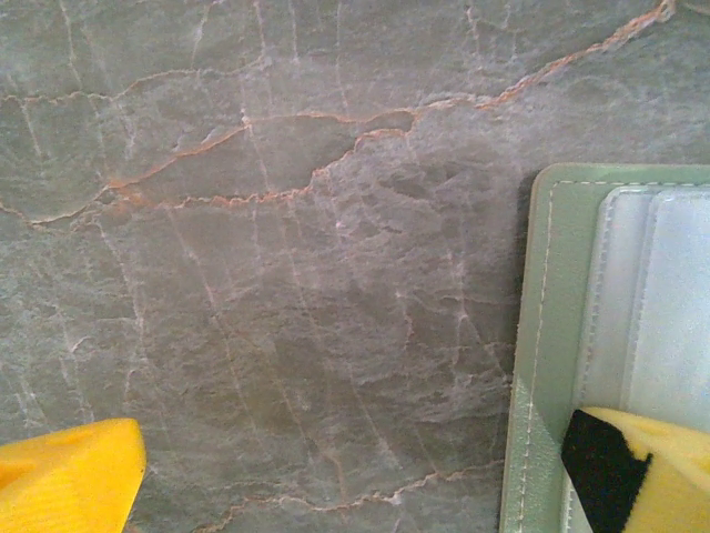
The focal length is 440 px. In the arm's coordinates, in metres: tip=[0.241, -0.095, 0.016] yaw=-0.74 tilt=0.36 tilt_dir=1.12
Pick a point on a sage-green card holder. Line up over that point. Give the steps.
Sage-green card holder: pixel (615, 327)
Spot straight below the gripper: (359, 410)
Error right in the picture ≈ 0.053 m
Error up in the picture ≈ 0.022 m
Picture right, in the arm's axes = (cos(yaw), sin(yaw)) = (cos(-0.74), sin(-0.74)) = (0.738, -0.674)
Picture up, in the arm's axes = (-sin(yaw), cos(yaw)) = (0.674, 0.738)
Move = error right × picture right + error up × picture up = 0.053 × (0.738, -0.674) + 0.022 × (0.674, 0.738) = (0.054, -0.019) m
New position = tip + move = (0.241, -0.095) + (0.054, -0.019) = (0.295, -0.114) m
Distance to move = √(0.054² + (-0.019)²) = 0.057 m
Lined up to begin with (within 0.02 m)? 0.057 ≥ 0.02, so no
